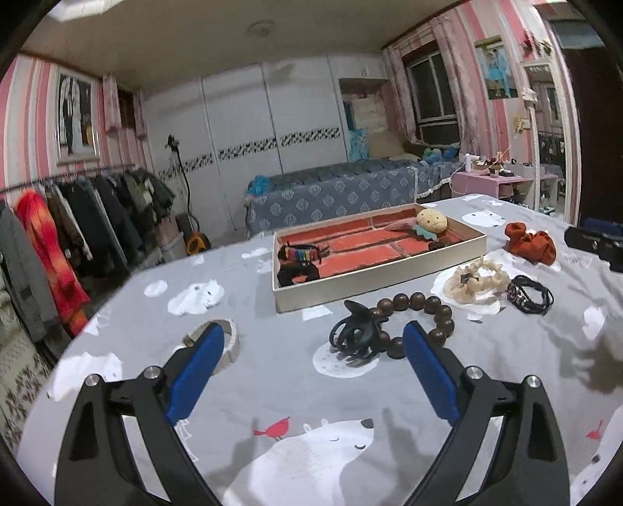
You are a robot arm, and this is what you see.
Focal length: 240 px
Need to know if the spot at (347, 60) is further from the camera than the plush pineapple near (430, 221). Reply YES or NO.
YES
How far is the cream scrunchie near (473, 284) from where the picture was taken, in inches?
9.0 inches
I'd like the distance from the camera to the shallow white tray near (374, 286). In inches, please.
11.9 inches
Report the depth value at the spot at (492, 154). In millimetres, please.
1848 millimetres
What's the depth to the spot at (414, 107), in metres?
2.916 metres
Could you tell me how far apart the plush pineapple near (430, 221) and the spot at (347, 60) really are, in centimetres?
387.1 centimetres
